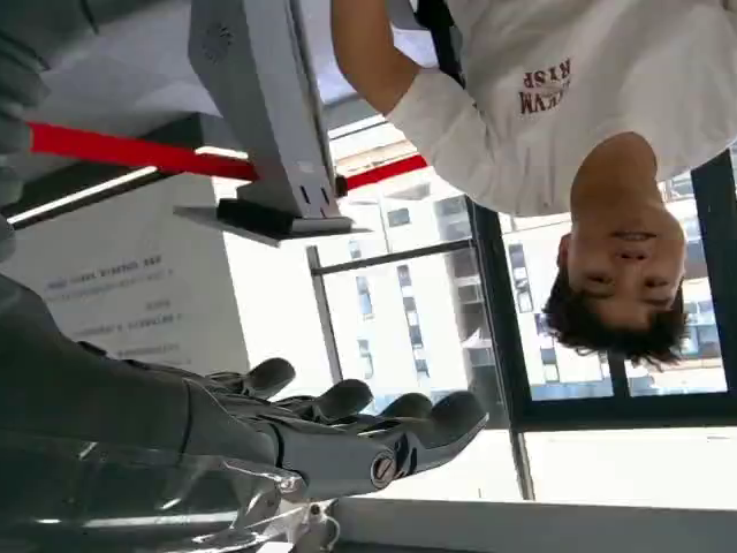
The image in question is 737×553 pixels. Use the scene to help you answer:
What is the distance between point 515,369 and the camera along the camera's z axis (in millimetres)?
3612

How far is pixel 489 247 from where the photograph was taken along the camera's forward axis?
3538mm

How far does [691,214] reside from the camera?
3117 mm

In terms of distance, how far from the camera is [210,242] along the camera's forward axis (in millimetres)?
3144

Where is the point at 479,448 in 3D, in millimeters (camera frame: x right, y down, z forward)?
(860, 1343, 3898)

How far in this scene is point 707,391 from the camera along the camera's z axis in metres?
3.178

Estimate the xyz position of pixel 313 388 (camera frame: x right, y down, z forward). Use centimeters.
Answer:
(-42.2, 85.9, 378.8)

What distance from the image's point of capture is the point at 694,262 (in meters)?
3.140

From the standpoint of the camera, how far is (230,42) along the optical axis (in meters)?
1.177

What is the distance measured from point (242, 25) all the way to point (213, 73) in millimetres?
133

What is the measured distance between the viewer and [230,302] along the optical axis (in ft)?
10.251

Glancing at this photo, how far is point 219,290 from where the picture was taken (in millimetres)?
3150

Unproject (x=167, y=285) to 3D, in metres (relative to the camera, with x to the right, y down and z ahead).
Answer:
(-1.350, 0.058, 3.285)
